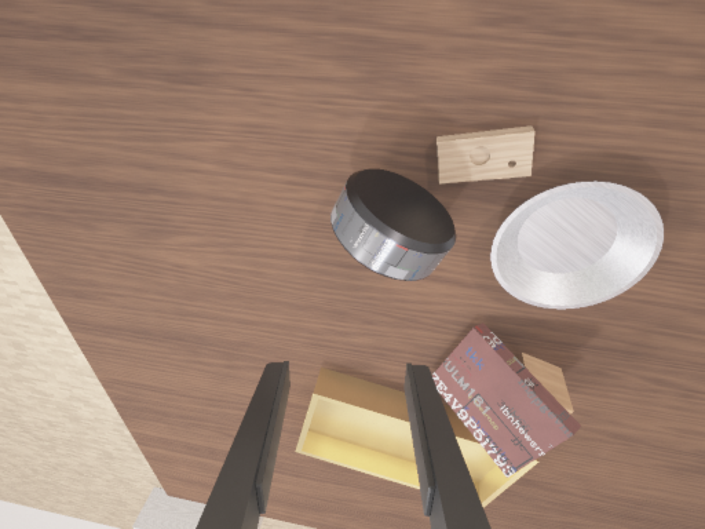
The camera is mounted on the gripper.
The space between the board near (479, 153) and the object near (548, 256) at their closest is 1.4 cm.
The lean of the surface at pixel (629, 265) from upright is 43°.
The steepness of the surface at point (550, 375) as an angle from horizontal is 90°.
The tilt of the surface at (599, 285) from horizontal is 47°.
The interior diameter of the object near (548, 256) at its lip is 10.5 cm.
